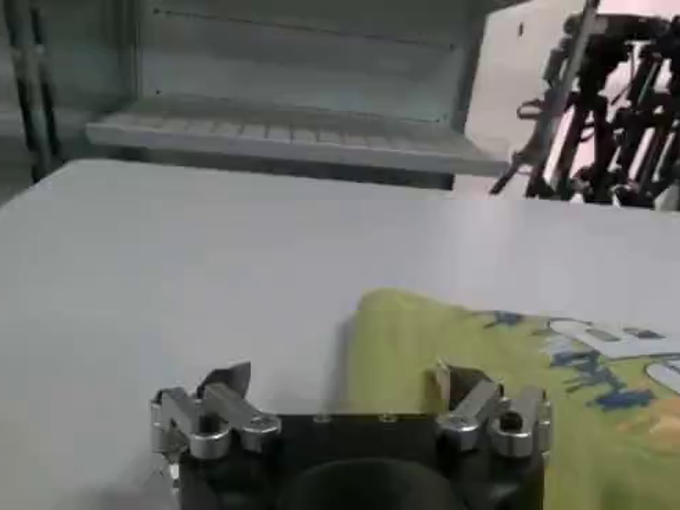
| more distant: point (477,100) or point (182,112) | Point (477,100). |
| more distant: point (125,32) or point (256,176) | Point (125,32). |
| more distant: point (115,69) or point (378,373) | Point (115,69). |
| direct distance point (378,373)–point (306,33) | 118.0 centimeters. |
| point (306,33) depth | 121.0 centimeters. |
